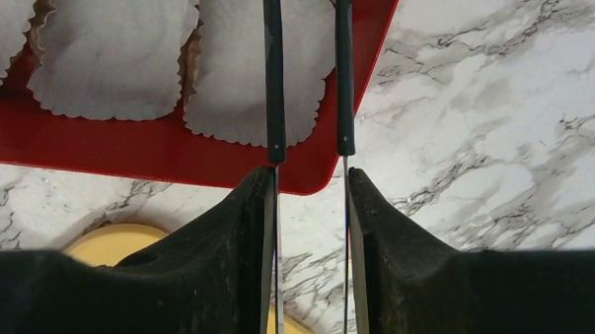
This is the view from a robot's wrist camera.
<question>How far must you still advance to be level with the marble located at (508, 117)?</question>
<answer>10.9cm</answer>
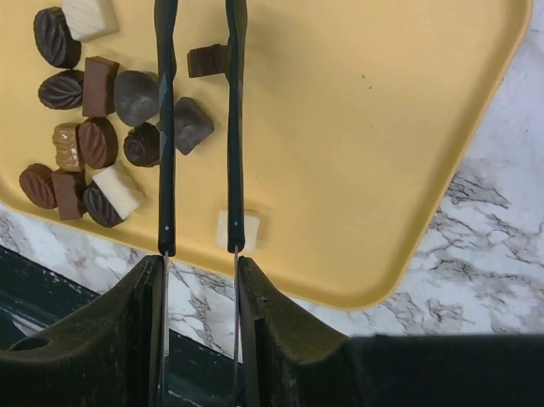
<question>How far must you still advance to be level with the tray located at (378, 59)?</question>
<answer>12.8cm</answer>
